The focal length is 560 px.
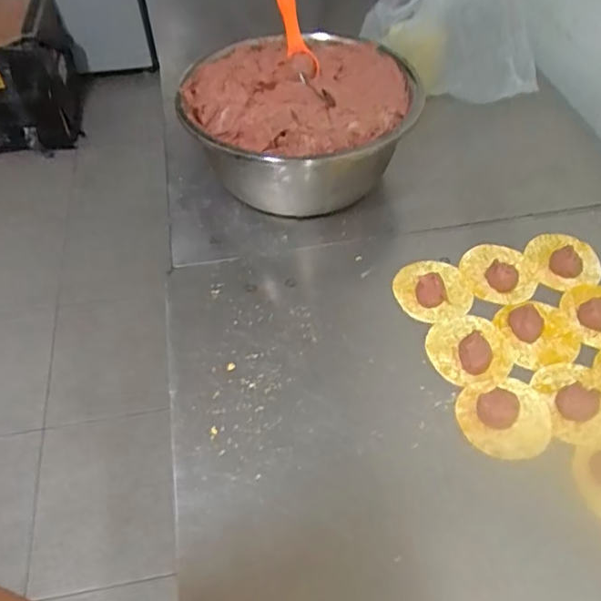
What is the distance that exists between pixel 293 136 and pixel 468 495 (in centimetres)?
41.2

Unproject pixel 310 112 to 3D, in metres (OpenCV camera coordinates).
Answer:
(0.011, -0.221, 0.659)

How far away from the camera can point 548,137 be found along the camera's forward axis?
75.9 centimetres

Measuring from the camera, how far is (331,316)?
1.959 ft

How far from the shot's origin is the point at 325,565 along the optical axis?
0.442 metres

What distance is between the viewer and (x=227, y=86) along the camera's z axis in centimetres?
66.0

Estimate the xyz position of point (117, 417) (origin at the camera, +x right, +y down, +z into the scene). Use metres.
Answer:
(-0.451, 0.289, 1.379)

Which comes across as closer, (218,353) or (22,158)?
(218,353)

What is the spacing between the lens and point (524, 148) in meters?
0.770

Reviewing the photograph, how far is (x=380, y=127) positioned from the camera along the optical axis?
0.646 m

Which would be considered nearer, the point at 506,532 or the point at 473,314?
the point at 506,532

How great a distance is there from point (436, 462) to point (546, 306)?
22.0cm

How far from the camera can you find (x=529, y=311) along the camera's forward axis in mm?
570

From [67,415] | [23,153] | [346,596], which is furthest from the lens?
[23,153]

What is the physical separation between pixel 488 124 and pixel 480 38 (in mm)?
113

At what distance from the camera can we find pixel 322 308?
603mm

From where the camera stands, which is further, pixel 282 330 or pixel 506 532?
pixel 282 330

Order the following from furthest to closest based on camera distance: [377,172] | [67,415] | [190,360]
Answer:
[67,415] > [377,172] > [190,360]

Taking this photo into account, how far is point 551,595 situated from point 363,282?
337 mm

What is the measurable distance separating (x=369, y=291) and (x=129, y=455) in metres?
0.914

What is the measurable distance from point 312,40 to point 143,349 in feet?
3.414

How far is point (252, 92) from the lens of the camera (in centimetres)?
66.5

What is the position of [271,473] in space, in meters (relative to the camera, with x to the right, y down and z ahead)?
(-0.025, 0.152, 0.491)
